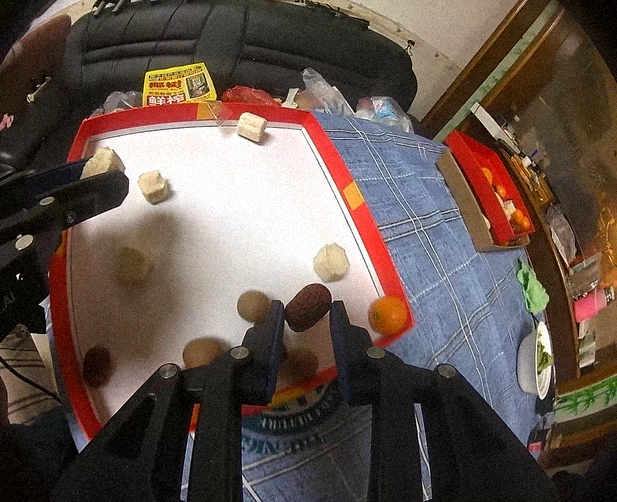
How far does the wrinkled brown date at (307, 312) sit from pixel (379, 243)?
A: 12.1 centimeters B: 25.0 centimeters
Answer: A
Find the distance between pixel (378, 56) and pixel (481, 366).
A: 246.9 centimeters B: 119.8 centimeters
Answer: B
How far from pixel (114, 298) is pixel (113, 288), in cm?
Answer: 0.7 centimeters
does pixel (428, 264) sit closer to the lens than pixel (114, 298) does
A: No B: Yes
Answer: A
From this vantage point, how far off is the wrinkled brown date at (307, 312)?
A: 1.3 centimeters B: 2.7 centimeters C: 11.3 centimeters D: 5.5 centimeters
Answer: C
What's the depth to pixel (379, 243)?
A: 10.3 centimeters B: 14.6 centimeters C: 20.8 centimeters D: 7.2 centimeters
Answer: C
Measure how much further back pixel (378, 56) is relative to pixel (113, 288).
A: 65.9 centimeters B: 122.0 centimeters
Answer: A
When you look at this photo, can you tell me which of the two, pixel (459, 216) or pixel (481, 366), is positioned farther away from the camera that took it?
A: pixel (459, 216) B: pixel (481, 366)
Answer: A
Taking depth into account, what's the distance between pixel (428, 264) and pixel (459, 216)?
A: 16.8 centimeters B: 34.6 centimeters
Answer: A
